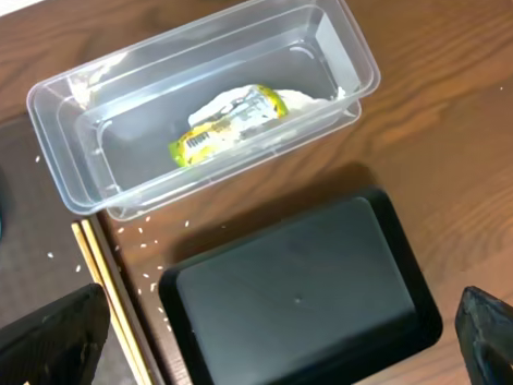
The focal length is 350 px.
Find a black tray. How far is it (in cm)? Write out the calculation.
Location: (301, 307)
Opposite edges: (182, 355), (417, 263)
Size in pixels = sqrt((417 - 182)**2 + (355 - 263)**2) = 252 px
True size ~ 27.5 cm
Depth = focal length * true size / size in pixels = 350 * 27.5 / 252 = 38.2 cm
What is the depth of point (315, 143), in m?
0.435
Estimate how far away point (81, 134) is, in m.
0.391
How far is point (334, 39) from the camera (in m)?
0.388
